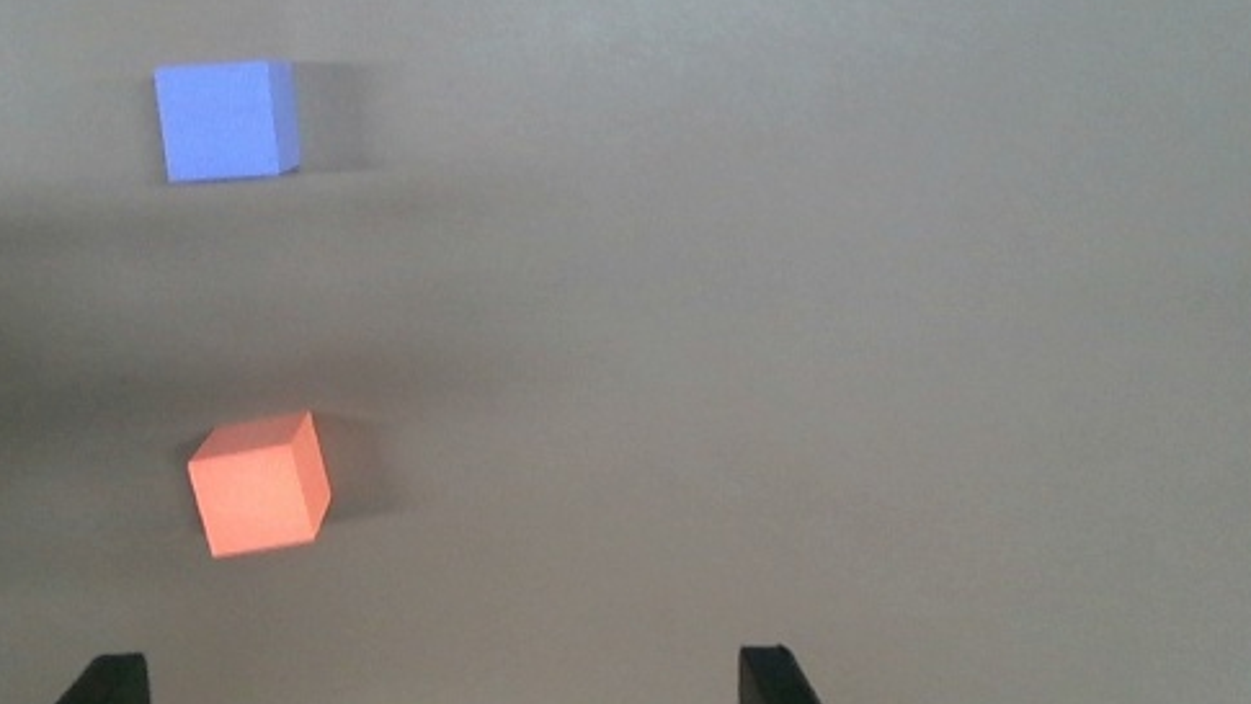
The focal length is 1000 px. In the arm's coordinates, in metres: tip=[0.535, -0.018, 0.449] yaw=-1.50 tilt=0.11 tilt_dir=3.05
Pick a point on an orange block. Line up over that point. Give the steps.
Orange block: at (256, 473)
Spot straight below the gripper: (499, 234)
Offset right in the image ~ -0.139 m
Offset up in the image ~ -0.127 m
Image right, in the arm's axes = (cos(yaw), sin(yaw)) = (cos(-1.50), sin(-1.50)) = (0.071, -0.997)
Image up, in the arm's axes = (-sin(yaw), cos(yaw)) = (0.997, 0.071)
Move = offset right * image right + offset up * image up = -0.139 * (0.071, -0.997) + (-0.127) * (0.997, 0.071) = (-0.136, 0.130) m
New position = tip + move = (0.535, -0.018) + (-0.136, 0.130) = (0.399, 0.112) m
Distance to move = sqrt((-0.136)**2 + 0.130**2) = 0.188 m
Lined up before moving (within 0.02 m)? 0.188 >= 0.02, so no
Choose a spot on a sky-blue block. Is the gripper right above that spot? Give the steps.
Sky-blue block: at (228, 112)
Spot straight below the gripper: (499, 234)
Offset right in the image ~ -0.140 m
Offset up in the image ~ 0.076 m
Image right, in the arm's axes = (cos(yaw), sin(yaw)) = (cos(-1.50), sin(-1.50)) = (0.071, -0.997)
Image up, in the arm's axes = (-sin(yaw), cos(yaw)) = (0.997, 0.071)
Move = offset right * image right + offset up * image up = -0.140 * (0.071, -0.997) + 0.076 * (0.997, 0.071) = (0.066, 0.145) m
New position = tip + move = (0.535, -0.018) + (0.066, 0.145) = (0.601, 0.127) m
Distance to move = sqrt(0.066**2 + 0.145**2) = 0.159 m
Lined up (within 0.02 m)? 0.159 >= 0.02, so no
